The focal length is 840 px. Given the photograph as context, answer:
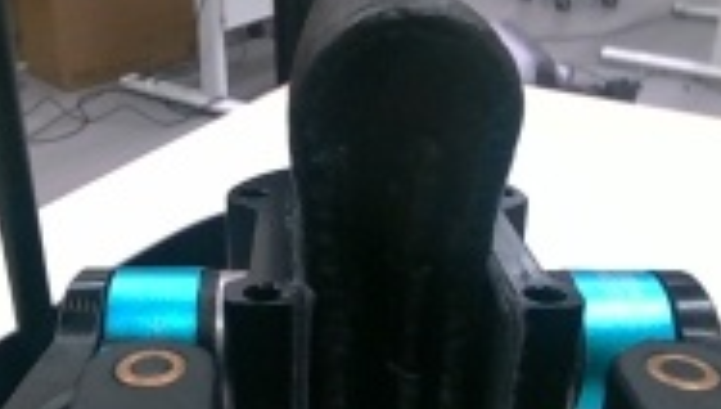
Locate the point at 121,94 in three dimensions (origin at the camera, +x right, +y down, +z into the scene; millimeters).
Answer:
(-694, -317, 2393)

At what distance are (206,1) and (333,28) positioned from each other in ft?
6.992

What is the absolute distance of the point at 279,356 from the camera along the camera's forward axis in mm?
80

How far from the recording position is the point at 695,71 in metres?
2.545

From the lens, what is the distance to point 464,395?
0.282 ft

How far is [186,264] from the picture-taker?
32.9cm

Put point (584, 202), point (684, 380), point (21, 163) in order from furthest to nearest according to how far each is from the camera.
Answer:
1. point (584, 202)
2. point (21, 163)
3. point (684, 380)

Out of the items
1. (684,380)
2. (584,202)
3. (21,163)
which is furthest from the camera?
(584,202)

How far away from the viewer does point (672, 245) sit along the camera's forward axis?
39.0cm

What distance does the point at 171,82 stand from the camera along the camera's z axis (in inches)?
93.67

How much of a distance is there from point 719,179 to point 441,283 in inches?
16.33

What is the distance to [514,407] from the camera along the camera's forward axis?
8.2 centimetres

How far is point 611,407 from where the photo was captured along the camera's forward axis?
7.6cm

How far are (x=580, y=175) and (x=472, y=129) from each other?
39.3cm

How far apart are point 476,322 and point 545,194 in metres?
0.361

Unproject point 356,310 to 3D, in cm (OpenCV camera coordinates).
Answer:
(-0.1, 1.1, 8.3)

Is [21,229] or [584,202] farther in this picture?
[584,202]

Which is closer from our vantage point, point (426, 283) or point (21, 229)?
point (426, 283)

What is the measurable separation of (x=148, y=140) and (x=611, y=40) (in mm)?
1593

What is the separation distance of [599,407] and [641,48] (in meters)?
2.877

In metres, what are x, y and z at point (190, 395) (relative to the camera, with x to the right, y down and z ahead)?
(-0.014, 0.016, 0.068)

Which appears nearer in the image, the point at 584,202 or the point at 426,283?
the point at 426,283

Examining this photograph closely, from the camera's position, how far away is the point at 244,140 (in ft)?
1.680
